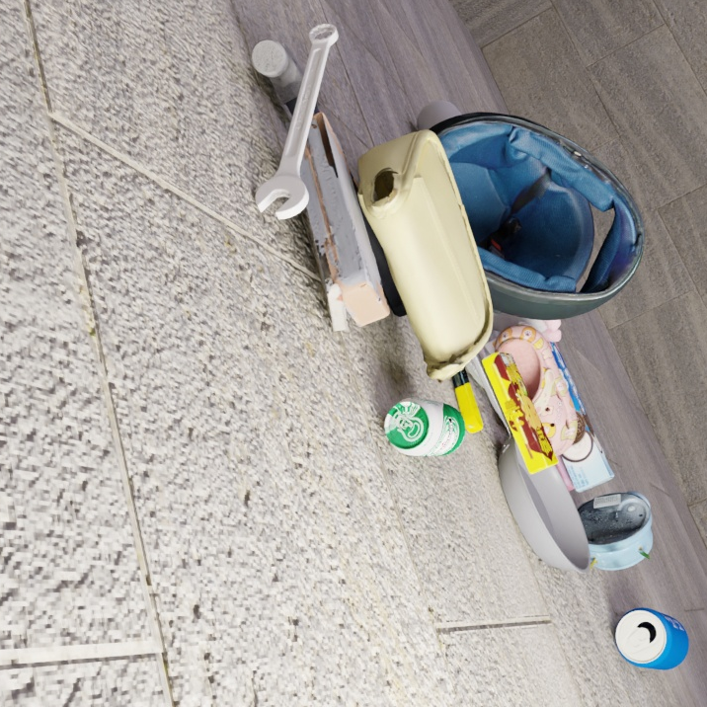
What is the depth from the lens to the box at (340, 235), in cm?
84.5
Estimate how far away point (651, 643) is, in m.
1.246
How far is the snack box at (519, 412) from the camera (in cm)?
109.1
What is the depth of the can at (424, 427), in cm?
85.1
